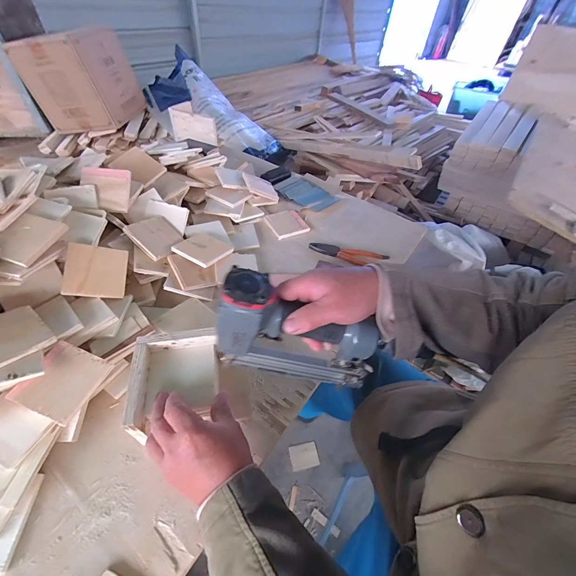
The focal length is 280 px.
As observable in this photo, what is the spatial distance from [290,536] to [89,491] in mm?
280

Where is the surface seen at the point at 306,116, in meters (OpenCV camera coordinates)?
(0.137, -1.247, 2.060)

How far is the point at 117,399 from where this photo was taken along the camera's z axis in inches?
17.51

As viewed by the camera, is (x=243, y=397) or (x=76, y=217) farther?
(x=76, y=217)

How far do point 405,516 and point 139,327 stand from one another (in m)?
0.490

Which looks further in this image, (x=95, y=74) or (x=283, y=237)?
(x=95, y=74)

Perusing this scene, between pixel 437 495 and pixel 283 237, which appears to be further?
pixel 283 237

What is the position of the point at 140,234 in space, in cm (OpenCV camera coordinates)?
(-30.5, -11.0, 58.4)

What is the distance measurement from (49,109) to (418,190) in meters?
2.115

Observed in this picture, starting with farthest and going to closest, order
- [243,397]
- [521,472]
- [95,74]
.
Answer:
[95,74] → [243,397] → [521,472]

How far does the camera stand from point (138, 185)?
2.168 ft

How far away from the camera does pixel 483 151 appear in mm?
1529

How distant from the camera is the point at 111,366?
0.431m

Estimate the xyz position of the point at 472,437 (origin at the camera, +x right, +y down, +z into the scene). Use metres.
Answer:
(0.169, 0.137, 0.261)

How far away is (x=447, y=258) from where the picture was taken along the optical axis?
1.003 meters

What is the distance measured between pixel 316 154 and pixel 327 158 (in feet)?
0.283

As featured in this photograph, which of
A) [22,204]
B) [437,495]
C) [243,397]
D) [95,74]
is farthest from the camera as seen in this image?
[95,74]

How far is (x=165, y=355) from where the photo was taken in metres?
0.434

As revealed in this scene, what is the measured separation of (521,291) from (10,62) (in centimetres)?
190.3

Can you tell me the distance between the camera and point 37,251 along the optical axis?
1.514ft

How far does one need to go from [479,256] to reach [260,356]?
0.986 metres

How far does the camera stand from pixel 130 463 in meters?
0.394

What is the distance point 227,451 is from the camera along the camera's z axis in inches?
12.53
